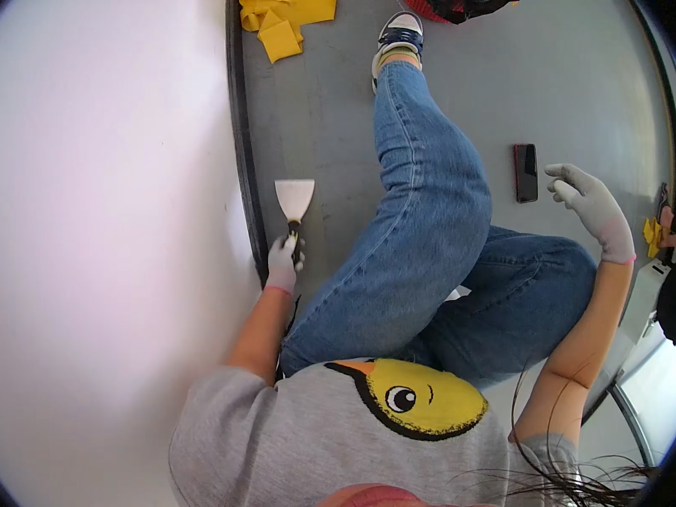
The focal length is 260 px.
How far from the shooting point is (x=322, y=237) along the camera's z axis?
649mm

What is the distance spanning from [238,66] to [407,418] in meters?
0.718

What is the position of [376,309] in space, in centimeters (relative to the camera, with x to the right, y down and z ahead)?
(4.5, 6.5, 29.4)

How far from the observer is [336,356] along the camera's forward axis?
0.344 metres

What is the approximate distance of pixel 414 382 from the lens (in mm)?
255

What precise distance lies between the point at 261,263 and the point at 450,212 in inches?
19.63

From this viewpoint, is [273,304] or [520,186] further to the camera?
[520,186]

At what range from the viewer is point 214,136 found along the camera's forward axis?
418 mm

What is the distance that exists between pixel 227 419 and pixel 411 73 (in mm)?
518

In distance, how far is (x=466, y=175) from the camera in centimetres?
23.1

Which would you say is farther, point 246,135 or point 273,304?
point 246,135

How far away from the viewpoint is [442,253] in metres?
0.246

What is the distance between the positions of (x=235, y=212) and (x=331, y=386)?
41.7cm

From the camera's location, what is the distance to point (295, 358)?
386 millimetres

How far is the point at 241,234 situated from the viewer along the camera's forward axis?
21.59 inches

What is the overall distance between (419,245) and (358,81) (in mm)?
464

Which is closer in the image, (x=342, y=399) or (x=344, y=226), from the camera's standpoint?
(x=342, y=399)

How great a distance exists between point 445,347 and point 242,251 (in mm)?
450

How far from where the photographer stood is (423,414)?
20.6 centimetres

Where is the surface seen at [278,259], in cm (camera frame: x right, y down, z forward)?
(-13.3, 1.4, 56.9)

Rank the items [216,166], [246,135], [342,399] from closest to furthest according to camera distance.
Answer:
[342,399], [216,166], [246,135]

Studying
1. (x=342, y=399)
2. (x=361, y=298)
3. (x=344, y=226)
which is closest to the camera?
(x=342, y=399)

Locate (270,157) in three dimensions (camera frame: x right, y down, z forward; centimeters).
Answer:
(-16.1, -23.2, 58.6)
